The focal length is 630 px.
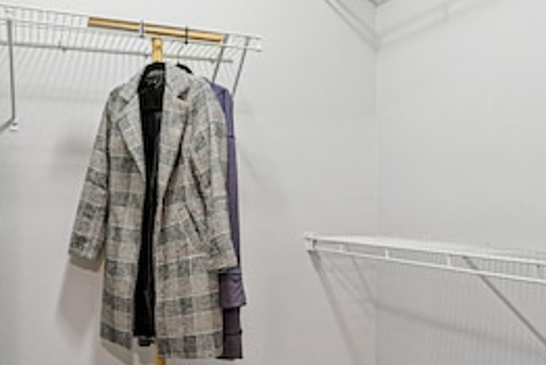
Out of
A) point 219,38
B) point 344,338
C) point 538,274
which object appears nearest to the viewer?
point 538,274

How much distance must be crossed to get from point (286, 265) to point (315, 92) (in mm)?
657

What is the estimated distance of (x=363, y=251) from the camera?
225 cm

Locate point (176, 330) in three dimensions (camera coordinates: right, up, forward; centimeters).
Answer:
(-28, -43, 179)

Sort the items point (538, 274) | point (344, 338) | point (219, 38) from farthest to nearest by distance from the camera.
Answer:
point (344, 338), point (219, 38), point (538, 274)

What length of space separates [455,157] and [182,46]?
3.28 feet

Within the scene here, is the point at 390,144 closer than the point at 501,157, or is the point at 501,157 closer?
the point at 501,157

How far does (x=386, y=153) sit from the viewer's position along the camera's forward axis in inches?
94.3

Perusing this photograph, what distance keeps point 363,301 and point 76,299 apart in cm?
107

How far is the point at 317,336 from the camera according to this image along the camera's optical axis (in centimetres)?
235

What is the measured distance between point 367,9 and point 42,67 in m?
1.23

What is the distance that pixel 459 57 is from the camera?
2004 millimetres

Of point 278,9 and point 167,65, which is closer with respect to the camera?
point 167,65

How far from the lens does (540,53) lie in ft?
5.52

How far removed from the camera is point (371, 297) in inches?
95.3

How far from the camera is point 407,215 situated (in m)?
2.26

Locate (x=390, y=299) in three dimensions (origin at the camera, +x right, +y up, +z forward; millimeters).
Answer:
(437, -438, 2333)

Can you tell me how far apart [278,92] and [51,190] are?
88 centimetres

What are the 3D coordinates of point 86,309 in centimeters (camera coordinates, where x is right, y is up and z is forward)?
(-63, -43, 208)

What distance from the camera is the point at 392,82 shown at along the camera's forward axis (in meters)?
2.37

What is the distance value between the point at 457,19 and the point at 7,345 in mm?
1768

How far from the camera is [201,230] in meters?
1.85

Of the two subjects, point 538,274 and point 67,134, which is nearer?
point 538,274
